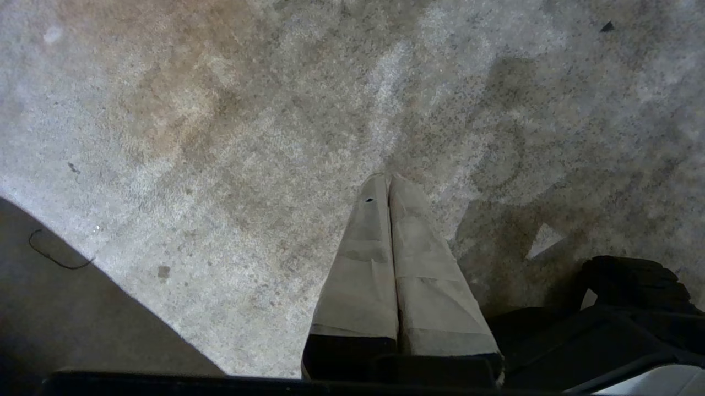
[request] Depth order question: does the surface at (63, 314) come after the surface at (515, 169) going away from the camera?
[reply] Yes.
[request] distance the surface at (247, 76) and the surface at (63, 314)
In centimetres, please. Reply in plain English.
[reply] Around 49.4 cm.
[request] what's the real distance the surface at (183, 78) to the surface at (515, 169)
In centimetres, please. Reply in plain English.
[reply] It's about 46.5 cm.
